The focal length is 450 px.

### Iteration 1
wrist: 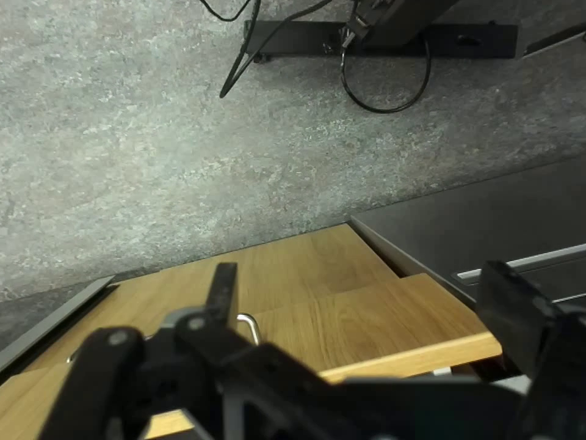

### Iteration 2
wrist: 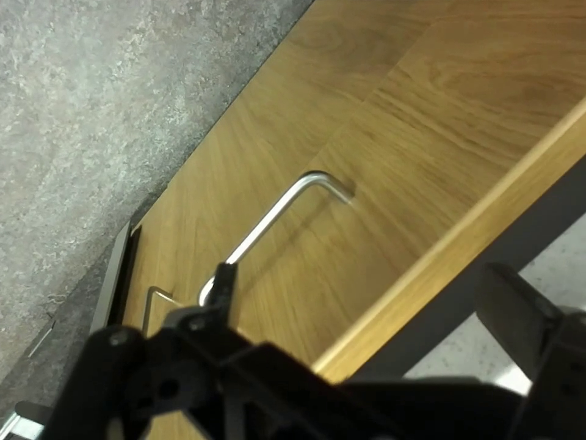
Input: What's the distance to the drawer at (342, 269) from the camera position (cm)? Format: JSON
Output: {"estimate_cm": 21.6}
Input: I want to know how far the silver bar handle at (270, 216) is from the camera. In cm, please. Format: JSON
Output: {"estimate_cm": 23.9}
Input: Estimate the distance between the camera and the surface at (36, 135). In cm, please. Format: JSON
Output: {"estimate_cm": 89.8}
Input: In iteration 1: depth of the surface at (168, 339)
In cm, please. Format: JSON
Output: {"estimate_cm": 11.4}
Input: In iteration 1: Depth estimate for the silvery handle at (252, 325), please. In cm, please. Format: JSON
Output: {"estimate_cm": 38.4}
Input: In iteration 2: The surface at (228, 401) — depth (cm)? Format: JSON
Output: {"estimate_cm": 9.6}
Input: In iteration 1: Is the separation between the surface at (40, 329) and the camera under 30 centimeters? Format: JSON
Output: {"estimate": false}
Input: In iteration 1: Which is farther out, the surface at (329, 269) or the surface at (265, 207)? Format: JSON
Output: {"estimate": "surface at (265, 207)"}
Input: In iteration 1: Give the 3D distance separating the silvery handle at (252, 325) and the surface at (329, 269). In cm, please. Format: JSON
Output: {"estimate_cm": 34.1}
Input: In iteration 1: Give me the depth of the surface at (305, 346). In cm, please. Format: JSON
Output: {"estimate_cm": 36.1}
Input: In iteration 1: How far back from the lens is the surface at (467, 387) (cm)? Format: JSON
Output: {"estimate_cm": 9.6}
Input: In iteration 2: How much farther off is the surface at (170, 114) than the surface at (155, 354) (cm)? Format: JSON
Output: {"estimate_cm": 82.9}
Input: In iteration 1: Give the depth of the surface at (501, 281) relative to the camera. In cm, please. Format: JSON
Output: {"estimate_cm": 14.8}
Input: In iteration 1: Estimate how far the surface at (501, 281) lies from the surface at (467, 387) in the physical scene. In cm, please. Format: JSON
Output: {"estimate_cm": 6.2}
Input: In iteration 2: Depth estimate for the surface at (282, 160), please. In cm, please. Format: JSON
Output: {"estimate_cm": 47.4}
